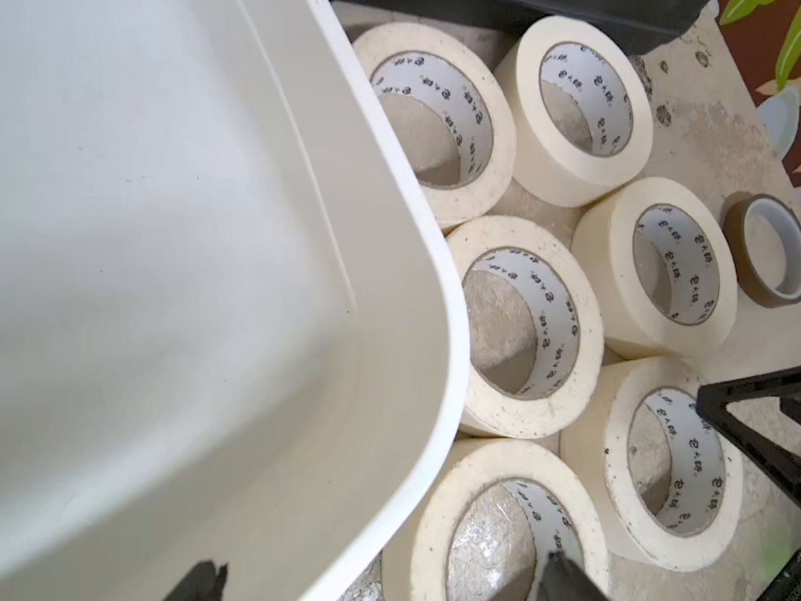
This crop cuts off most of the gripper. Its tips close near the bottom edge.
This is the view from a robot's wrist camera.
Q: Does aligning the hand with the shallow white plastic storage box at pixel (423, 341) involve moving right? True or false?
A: True
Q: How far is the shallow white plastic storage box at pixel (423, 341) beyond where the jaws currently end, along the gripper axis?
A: 10.9 cm forward.
